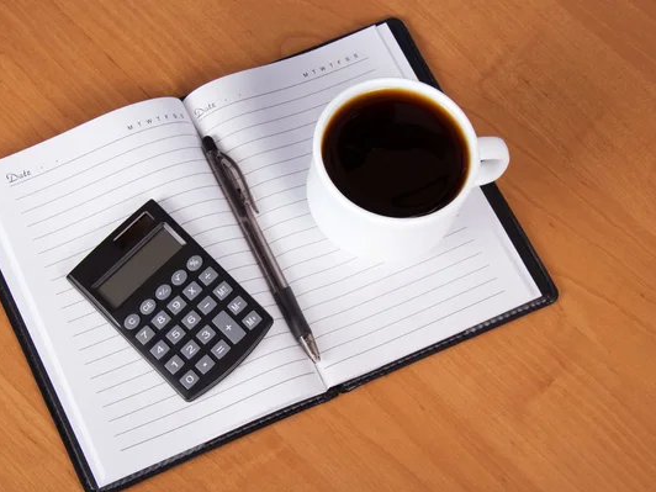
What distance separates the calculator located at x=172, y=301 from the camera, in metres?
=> 0.641 metres
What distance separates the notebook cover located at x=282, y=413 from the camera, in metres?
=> 0.649 metres
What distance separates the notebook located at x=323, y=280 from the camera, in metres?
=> 0.661 metres
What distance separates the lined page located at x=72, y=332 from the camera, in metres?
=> 0.646 metres
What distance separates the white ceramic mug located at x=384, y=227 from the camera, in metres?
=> 0.605 metres
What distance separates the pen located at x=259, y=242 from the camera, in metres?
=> 0.662 metres
